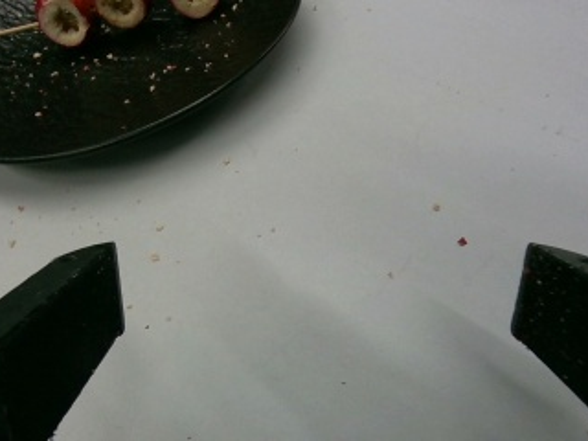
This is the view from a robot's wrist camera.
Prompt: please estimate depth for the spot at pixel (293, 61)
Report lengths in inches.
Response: ~8.0 in.

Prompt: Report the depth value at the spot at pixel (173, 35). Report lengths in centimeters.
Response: ~21.4 cm.

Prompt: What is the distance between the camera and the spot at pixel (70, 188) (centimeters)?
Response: ~17.2 cm.

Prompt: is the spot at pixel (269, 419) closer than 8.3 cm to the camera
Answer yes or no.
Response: No.

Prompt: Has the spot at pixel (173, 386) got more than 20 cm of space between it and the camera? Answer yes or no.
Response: No.

